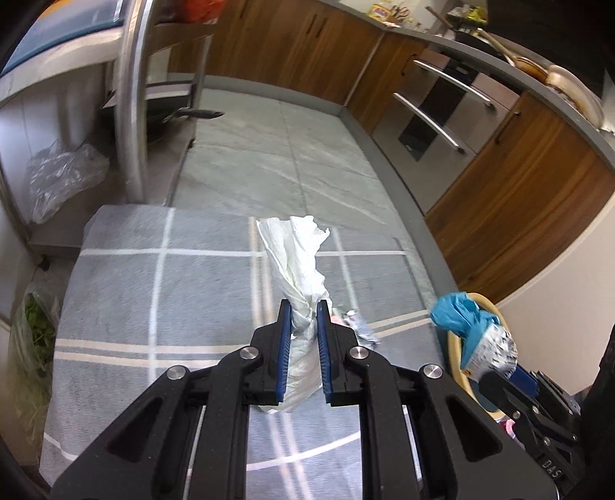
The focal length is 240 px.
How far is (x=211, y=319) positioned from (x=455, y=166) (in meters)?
0.833

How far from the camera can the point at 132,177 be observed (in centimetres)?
23.2

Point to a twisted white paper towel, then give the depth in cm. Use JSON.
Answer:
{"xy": [298, 254], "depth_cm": 11.6}

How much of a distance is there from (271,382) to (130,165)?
11.66 inches

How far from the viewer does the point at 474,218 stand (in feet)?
1.950

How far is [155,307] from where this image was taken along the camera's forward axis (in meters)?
0.207

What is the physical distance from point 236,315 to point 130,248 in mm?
154

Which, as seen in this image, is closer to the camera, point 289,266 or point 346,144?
point 289,266

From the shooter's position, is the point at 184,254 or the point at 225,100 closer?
the point at 184,254

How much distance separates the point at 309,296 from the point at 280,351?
4.3 cm

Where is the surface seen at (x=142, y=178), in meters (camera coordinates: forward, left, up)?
(0.246, 0.212, 0.097)

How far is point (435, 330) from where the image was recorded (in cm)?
32.4

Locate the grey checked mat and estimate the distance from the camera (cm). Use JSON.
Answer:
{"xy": [154, 292], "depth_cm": 21.5}

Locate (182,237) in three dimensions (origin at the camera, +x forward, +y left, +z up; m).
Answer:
(0.266, 0.151, 0.018)

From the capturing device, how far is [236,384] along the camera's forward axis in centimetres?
5.3

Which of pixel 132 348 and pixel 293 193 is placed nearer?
pixel 132 348

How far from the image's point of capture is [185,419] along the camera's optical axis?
0.152 ft

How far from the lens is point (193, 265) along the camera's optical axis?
25.3 centimetres

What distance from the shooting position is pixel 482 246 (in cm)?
56.1

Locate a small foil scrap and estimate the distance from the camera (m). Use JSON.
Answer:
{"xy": [361, 327], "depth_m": 0.277}
